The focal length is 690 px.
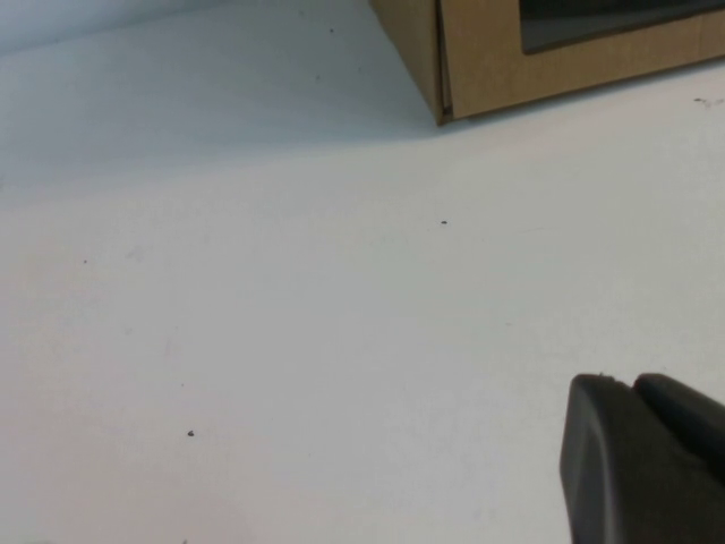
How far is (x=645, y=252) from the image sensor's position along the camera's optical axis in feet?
1.095

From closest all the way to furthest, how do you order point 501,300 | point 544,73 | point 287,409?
point 287,409 < point 501,300 < point 544,73

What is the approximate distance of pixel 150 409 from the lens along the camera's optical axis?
1.014 feet

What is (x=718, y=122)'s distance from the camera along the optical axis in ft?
1.334

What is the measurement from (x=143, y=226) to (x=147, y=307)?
0.262 feet

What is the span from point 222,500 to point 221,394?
0.177ft

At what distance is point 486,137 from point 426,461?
240 millimetres

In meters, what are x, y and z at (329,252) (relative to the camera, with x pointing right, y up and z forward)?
(-0.016, 0.014, 0.374)

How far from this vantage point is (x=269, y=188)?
0.433 meters

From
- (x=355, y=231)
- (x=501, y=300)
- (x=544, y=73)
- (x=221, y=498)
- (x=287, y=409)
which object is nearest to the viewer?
(x=221, y=498)

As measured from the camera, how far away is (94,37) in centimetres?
70.1

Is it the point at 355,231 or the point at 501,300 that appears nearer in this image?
the point at 501,300

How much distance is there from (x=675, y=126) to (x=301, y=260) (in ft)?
0.772

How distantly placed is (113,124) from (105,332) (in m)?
0.246

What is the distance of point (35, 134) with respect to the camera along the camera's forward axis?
0.549 metres

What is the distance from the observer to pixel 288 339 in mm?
328

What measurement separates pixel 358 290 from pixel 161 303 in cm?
10.6

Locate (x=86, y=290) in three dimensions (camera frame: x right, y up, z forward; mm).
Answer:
(-150, -7, 383)

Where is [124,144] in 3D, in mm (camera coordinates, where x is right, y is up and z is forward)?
(-172, 99, 511)

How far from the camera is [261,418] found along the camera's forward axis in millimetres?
295

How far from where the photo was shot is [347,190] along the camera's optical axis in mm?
416

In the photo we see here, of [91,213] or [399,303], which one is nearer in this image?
[399,303]

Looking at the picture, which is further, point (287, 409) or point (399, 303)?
point (399, 303)
